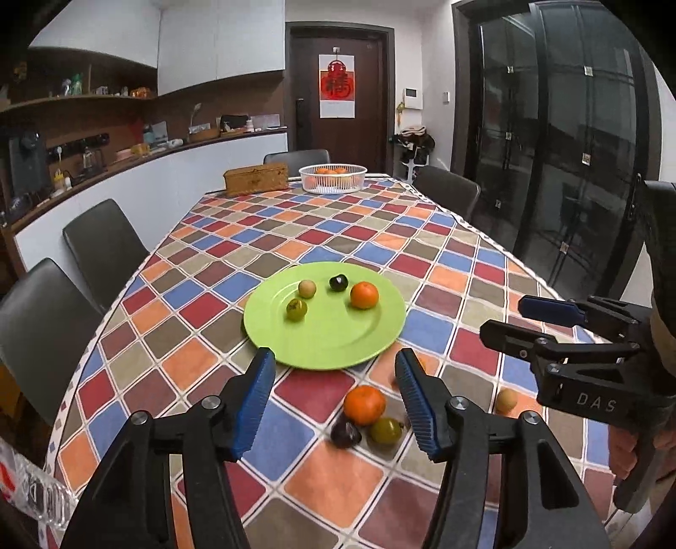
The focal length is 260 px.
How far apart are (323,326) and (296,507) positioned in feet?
0.746

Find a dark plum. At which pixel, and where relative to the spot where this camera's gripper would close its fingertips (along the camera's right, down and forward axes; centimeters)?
(345, 433), offset (0.9, 9.4, 7.3)

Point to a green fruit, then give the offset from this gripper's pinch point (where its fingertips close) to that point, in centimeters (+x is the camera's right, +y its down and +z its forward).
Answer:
[296,309], offset (-5.1, -0.5, 20.6)

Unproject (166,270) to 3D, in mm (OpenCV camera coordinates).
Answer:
(-368, -36, 482)

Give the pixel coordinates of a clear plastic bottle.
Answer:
(38, 494)

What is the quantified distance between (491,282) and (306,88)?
7.727ft

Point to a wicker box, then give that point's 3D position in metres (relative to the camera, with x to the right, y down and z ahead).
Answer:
[256, 178], at (-0.307, -0.420, 0.915)

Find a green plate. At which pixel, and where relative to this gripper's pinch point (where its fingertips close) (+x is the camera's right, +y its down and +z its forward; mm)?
(325, 342), offset (-11, 34, 187)

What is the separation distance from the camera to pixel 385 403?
0.226m

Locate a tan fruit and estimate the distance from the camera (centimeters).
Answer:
(506, 400), 21.4 centimeters

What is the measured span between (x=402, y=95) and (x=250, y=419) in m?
2.607

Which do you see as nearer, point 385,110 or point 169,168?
point 169,168

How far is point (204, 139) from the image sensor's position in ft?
5.372

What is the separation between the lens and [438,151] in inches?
73.76

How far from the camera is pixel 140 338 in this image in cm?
31.9

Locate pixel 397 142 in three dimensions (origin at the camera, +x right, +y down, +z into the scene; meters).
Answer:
(0.553, -1.288, 2.021)

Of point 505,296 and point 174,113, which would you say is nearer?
point 505,296

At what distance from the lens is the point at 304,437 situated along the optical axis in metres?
0.219

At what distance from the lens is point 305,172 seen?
0.942 metres

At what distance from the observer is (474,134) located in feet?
5.004

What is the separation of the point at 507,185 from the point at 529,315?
1730 millimetres

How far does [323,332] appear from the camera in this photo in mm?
332
